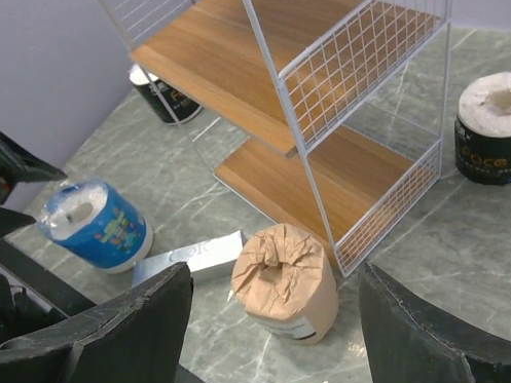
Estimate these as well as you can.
Operator: how wide the blue roll is?
Robot: 10.7 centimeters
Operator: Roughly how long would you say the blue roll is?
Robot: 15.9 centimeters
Operator: In this picture, how far from the camera is the blue roll?
Robot: 55.4 centimeters
